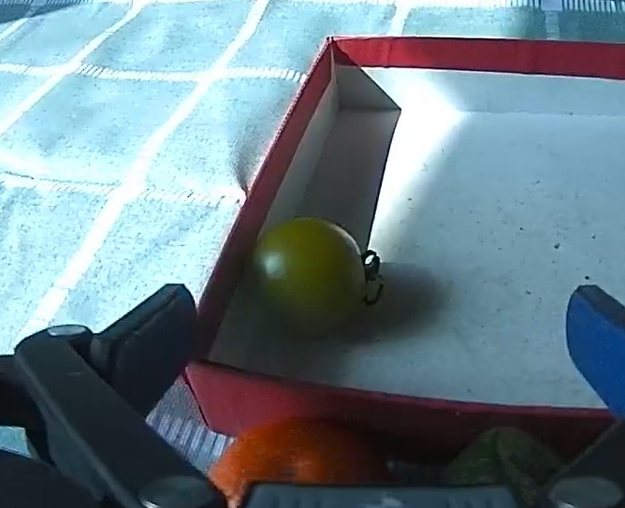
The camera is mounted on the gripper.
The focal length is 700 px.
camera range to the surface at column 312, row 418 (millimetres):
161
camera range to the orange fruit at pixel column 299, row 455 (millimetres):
148
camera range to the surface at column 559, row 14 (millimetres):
382
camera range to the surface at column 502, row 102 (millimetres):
296
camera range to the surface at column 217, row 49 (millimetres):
375
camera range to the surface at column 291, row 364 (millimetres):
204
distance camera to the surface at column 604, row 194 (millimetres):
250
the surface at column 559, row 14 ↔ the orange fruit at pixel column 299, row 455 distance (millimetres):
334
